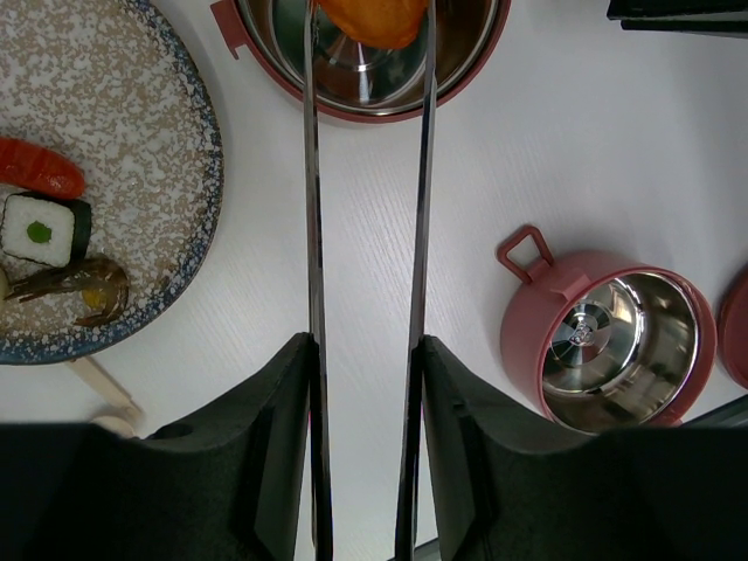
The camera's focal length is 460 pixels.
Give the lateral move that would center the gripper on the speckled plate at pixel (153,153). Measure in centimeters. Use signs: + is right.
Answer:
-14.9
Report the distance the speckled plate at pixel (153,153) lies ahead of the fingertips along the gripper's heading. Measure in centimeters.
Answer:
18.1
